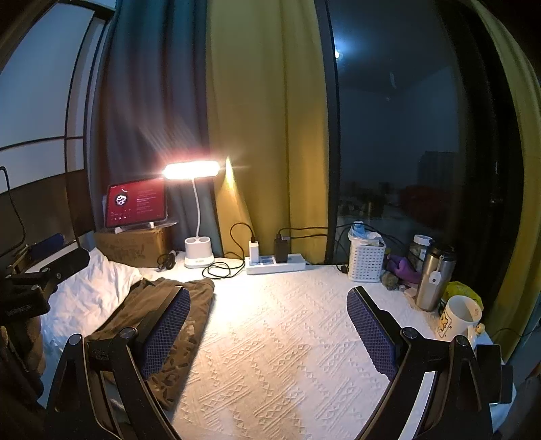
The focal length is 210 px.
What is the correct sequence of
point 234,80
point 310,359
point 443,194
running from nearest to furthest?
1. point 310,359
2. point 234,80
3. point 443,194

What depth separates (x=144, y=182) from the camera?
63.8 cm

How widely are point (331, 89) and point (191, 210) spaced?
0.58 meters

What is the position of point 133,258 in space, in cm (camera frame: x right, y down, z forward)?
(-46.2, 9.3, 60.2)

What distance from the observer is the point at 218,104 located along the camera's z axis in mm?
470

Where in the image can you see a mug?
[456,318]

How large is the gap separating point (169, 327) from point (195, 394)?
0.29m

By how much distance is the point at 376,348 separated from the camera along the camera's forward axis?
7.1 cm

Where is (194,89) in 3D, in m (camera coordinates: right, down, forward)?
(-0.215, -0.409, 0.477)

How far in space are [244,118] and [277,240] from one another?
36.6 cm

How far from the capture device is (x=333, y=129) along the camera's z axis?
514 mm

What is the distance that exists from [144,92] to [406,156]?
0.94 metres

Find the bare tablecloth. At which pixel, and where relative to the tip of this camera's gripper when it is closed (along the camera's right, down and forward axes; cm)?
[271, 338], offset (0.3, 18.3, 25.6)

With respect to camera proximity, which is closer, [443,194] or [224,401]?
[224,401]

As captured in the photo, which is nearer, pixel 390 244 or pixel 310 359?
pixel 310 359

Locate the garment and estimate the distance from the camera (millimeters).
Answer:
(198, 307), 434 millimeters

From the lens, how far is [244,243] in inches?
26.98

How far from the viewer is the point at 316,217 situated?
596 mm

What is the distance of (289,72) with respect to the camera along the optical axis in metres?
0.44

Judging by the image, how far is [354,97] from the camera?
53.3cm
